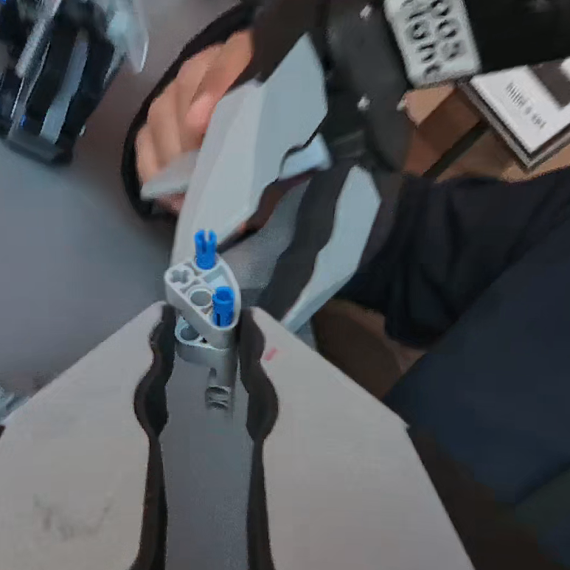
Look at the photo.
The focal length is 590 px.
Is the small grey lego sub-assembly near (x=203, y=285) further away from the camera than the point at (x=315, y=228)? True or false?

False.

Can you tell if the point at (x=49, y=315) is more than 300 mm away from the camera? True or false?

False.

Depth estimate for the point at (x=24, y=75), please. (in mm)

Approx. 268 mm.

